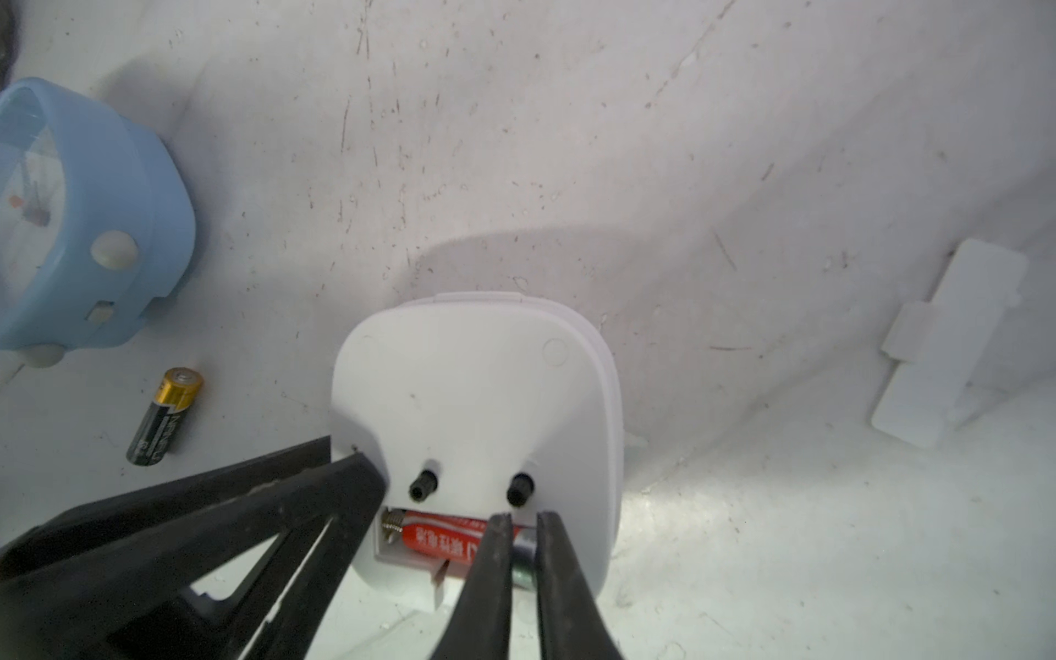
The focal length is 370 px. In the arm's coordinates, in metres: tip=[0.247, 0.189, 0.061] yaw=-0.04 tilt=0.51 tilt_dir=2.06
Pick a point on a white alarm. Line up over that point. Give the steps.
White alarm: pixel (474, 400)
Where the gripper would land: (524, 531)
Error right in the picture ≈ -0.017 m
Error up in the picture ≈ 0.029 m
Picture right, in the arm's axes = (cos(yaw), sin(yaw)) = (cos(-0.04), sin(-0.04)) = (0.999, -0.040)
Picture up, in the arm's axes = (-sin(yaw), cos(yaw)) = (0.040, 0.999)
Move = error right * picture right + error up * picture up = -0.017 * (0.999, -0.040) + 0.029 * (0.040, 0.999) = (-0.016, 0.030) m
Goal = tip + move = (0.247, 0.189) + (-0.016, 0.030) = (0.231, 0.219) m
Distance to move = sqrt((-0.016)^2 + 0.030^2) = 0.034 m
Already lined up (within 0.02 m)? 0.034 >= 0.02, so no
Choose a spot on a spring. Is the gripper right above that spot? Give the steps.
Spring: pixel (391, 522)
Where the gripper would land: (524, 531)
Error right in the picture ≈ -0.047 m
Error up in the picture ≈ -0.010 m (as if seen from straight overhead; perspective puts the point's pixel above the landing spot)
Picture right, in the arm's axes = (cos(yaw), sin(yaw)) = (cos(-0.04), sin(-0.04)) = (0.999, -0.040)
Picture up, in the arm's axes = (-sin(yaw), cos(yaw)) = (0.040, 0.999)
Move = error right * picture right + error up * picture up = -0.047 * (0.999, -0.040) + (-0.010) * (0.040, 0.999) = (-0.047, -0.008) m
Goal = tip + move = (0.247, 0.189) + (-0.047, -0.008) = (0.200, 0.181) m
Distance to move = sqrt((-0.047)^2 + (-0.008)^2) = 0.048 m
Lined up (within 0.02 m)? 0.048 >= 0.02, so no
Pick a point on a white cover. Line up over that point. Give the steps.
White cover: pixel (949, 342)
Where the gripper would land: (524, 531)
Error right in the picture ≈ 0.116 m
Error up in the picture ≈ 0.045 m
Picture right, in the arm's axes = (cos(yaw), sin(yaw)) = (cos(-0.04), sin(-0.04)) = (0.999, -0.040)
Picture up, in the arm's axes = (-sin(yaw), cos(yaw)) = (0.040, 0.999)
Move = error right * picture right + error up * picture up = 0.116 * (0.999, -0.040) + 0.045 * (0.040, 0.999) = (0.118, 0.040) m
Goal = tip + move = (0.247, 0.189) + (0.118, 0.040) = (0.365, 0.229) m
Distance to move = sqrt(0.118^2 + 0.040^2) = 0.125 m
Already lined up (within 0.02 m)? 0.125 >= 0.02, so no
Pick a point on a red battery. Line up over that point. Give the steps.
Red battery: pixel (439, 540)
Where the gripper would land: (524, 531)
Error right in the picture ≈ -0.029 m
Error up in the picture ≈ -0.011 m
Picture right, in the arm's axes = (cos(yaw), sin(yaw)) = (cos(-0.04), sin(-0.04)) = (0.999, -0.040)
Picture up, in the arm's axes = (-sin(yaw), cos(yaw)) = (0.040, 0.999)
Move = error right * picture right + error up * picture up = -0.029 * (0.999, -0.040) + (-0.011) * (0.040, 0.999) = (-0.029, -0.010) m
Goal = tip + move = (0.247, 0.189) + (-0.029, -0.010) = (0.218, 0.179) m
Distance to move = sqrt((-0.029)^2 + (-0.010)^2) = 0.031 m
Already lined up (within 0.02 m)? 0.031 >= 0.02, so no
